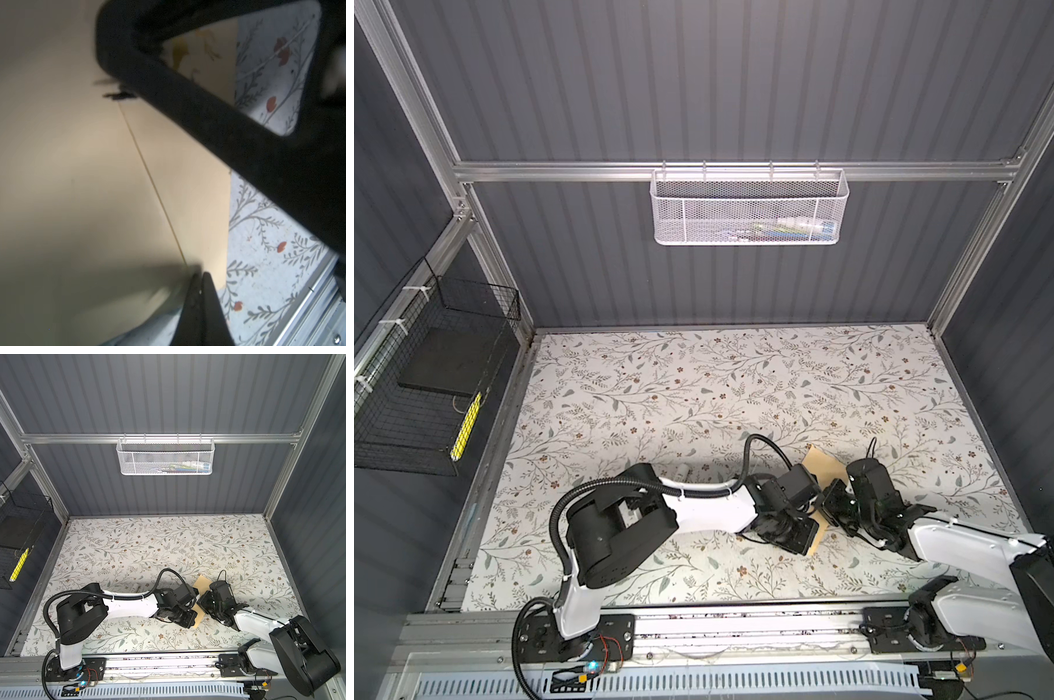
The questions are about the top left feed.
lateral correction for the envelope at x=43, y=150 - Left
